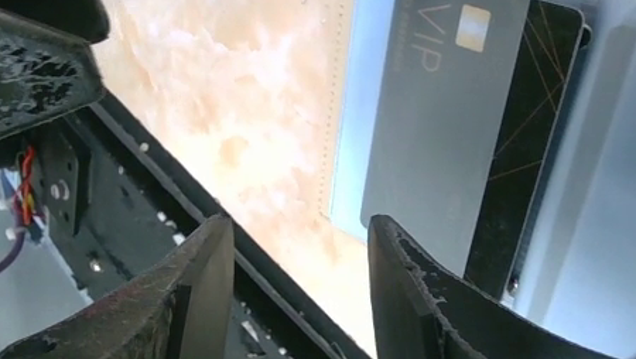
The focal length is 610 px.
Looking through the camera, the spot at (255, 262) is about 28cm away.
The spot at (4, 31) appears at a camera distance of 10cm.
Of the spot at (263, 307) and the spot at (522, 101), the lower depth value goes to the spot at (522, 101).
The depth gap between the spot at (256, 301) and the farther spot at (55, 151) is 11cm.
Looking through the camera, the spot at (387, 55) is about 18cm away.
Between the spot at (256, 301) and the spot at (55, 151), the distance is 19cm.
